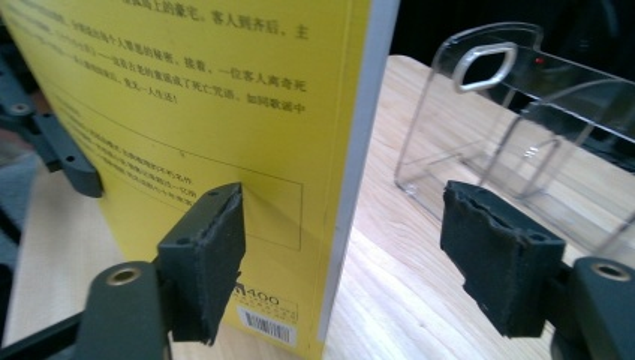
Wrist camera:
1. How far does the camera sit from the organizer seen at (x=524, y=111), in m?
0.212
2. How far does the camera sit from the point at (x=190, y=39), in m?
0.091
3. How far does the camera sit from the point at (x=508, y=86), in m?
0.325
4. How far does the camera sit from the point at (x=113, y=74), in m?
0.104
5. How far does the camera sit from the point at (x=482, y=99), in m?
0.320
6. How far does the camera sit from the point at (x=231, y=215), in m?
0.082
